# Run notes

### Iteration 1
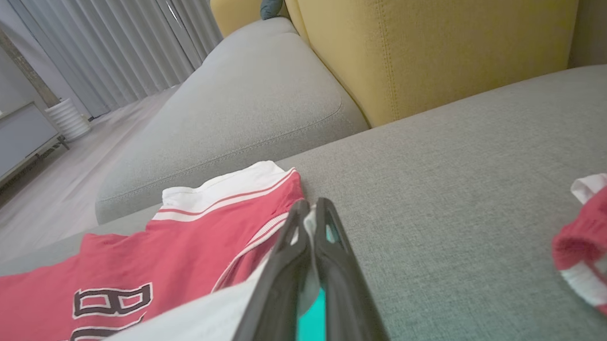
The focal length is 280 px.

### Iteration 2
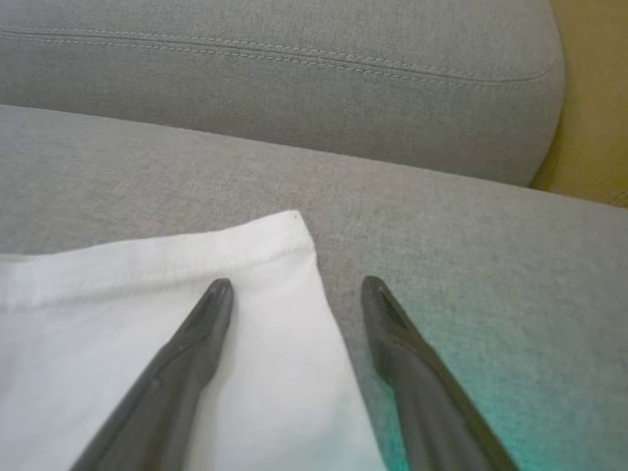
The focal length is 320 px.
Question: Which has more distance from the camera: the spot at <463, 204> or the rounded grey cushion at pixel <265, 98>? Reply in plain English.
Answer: Ranking the rounded grey cushion at pixel <265, 98> and the spot at <463, 204> by depth, the farther comes out as the rounded grey cushion at pixel <265, 98>.

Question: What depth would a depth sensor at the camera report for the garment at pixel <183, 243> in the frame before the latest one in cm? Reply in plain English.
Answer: The z-distance from the camera to the garment at pixel <183, 243> in the frame before the latest one is 23.2 centimeters.

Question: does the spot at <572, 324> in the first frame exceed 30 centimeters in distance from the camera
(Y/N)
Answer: N

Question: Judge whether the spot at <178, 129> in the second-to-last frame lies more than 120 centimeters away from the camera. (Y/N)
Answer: N

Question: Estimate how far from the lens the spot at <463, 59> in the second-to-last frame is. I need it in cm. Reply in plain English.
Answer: The estimated depth of the spot at <463, 59> in the second-to-last frame from the camera is 38.6 centimeters.

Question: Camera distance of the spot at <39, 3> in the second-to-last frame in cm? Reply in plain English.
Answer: The spot at <39, 3> in the second-to-last frame has a depth from the camera of 290.0 centimeters.

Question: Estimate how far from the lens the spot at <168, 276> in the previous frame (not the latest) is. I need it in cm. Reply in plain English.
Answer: The camera sees the spot at <168, 276> in the previous frame (not the latest) at a depth of 20.2 centimeters.

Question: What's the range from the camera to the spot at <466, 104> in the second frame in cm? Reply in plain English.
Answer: The distance from the camera to the spot at <466, 104> in the second frame is 25.2 centimeters.

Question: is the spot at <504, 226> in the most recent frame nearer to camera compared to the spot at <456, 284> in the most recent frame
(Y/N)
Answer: N

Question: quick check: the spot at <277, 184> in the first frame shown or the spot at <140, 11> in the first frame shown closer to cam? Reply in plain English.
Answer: Between the spot at <277, 184> in the first frame shown and the spot at <140, 11> in the first frame shown, the lens is nearest to the spot at <277, 184> in the first frame shown.

